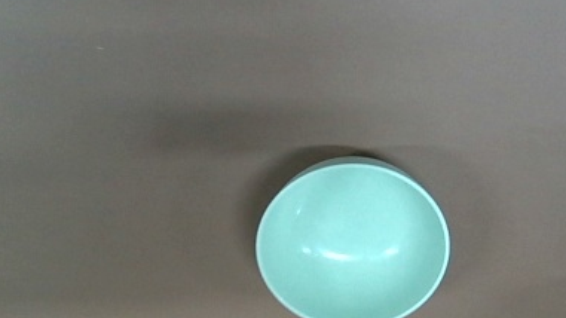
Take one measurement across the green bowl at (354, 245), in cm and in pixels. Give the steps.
Real size ≈ 13.0 cm
Edge pixels: (289, 183), (415, 309)
Apparent size = √((415 − 289)² + (309 − 183)²) = 178 px
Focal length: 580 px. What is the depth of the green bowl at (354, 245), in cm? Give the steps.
Distance = focal length × real size ÷ apparent size = 580 × 13.0 ÷ 178 = 42.4 cm
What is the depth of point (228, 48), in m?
0.399
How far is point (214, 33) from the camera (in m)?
0.395
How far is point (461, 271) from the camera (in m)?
0.463
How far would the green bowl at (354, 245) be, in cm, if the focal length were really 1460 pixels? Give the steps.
Distance = focal length × real size ÷ apparent size = 1460 × 13.0 ÷ 178 = 106.6 cm
